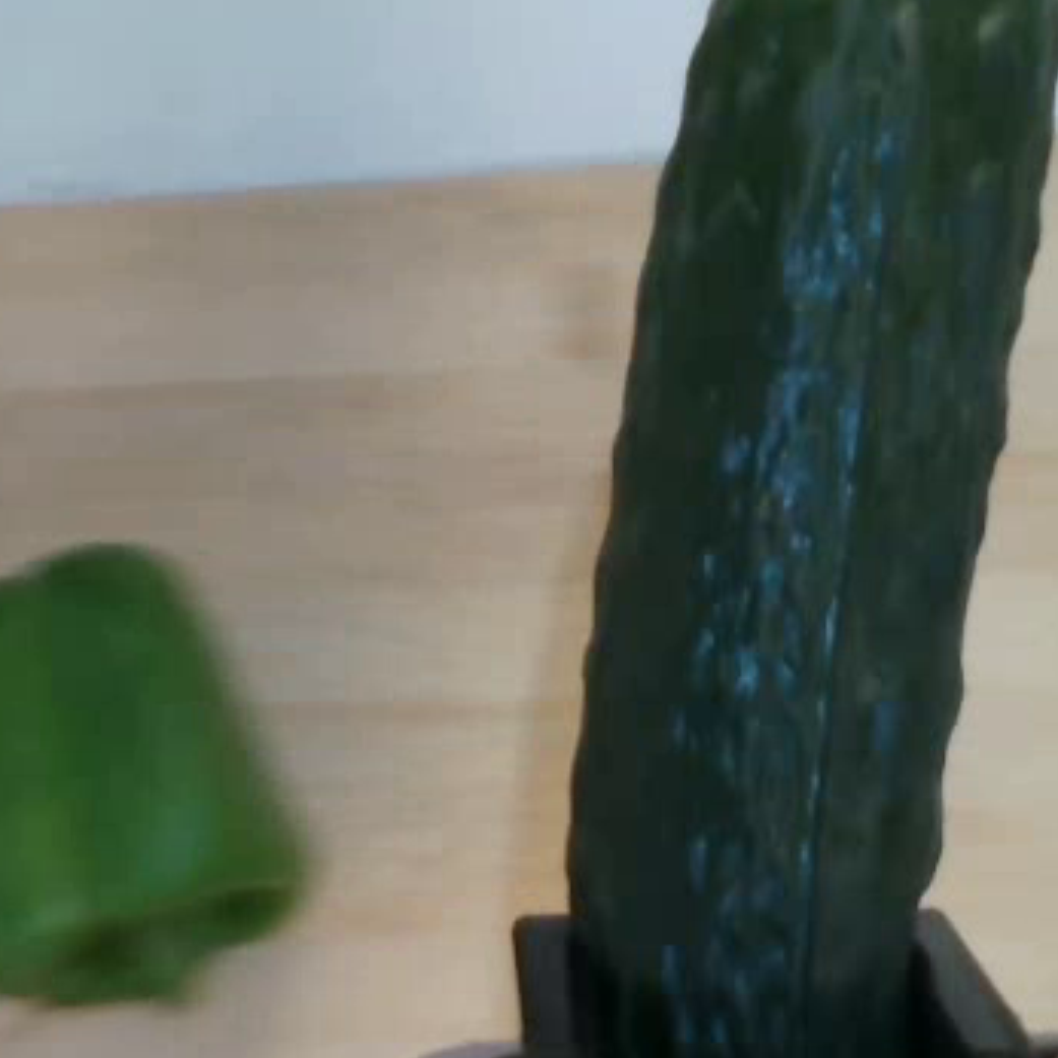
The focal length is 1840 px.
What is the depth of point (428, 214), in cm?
39.9
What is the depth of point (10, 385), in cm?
41.3
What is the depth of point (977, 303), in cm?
14.8
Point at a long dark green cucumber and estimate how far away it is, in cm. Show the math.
Location: (830, 303)
Edges: (595, 593), (957, 641)
Apparent size = sqrt((957 - 595)^2 + (641 - 593)^2) = 365 px
Real size ≈ 3.1 cm
Depth = focal length * real size / apparent size = 1840 * 3.1 / 365 = 15.6 cm
